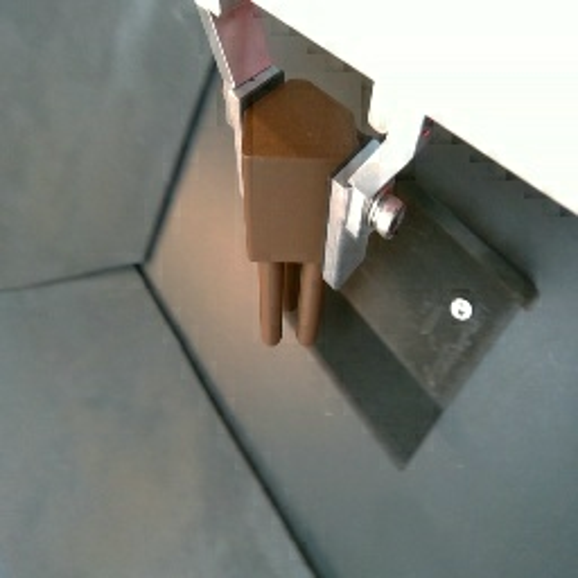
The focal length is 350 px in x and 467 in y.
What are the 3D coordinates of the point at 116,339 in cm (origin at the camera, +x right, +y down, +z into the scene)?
(-17.5, 4.0, 36.9)

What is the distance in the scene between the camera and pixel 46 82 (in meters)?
0.323

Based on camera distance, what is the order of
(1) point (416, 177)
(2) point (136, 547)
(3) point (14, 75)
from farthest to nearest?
(3) point (14, 75), (2) point (136, 547), (1) point (416, 177)

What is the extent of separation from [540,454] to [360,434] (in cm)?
11.0

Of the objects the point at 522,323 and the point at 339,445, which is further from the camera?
the point at 339,445

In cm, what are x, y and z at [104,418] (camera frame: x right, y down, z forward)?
(-17.1, 9.4, 33.7)

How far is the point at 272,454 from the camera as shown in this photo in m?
0.309

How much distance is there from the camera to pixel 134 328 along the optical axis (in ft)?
1.226

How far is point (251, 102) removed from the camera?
0.438 feet

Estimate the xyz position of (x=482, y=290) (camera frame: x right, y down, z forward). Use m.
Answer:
(0.117, 0.000, 0.206)

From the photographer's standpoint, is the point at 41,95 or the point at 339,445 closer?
the point at 339,445

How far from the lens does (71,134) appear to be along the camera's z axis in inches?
13.42

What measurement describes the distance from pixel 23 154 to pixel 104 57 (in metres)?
0.115

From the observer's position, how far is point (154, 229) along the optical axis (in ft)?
1.269

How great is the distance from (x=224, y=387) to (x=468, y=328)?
0.713 ft

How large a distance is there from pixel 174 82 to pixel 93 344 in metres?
0.217

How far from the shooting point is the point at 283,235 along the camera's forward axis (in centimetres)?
13.5

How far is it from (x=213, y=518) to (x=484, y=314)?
241 mm

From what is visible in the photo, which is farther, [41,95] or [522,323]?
[41,95]

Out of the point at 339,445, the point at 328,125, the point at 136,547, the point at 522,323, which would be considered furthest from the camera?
the point at 136,547

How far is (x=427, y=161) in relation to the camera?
0.227 metres

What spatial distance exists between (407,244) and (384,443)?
9.5 cm

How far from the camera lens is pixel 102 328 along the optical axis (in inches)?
14.79
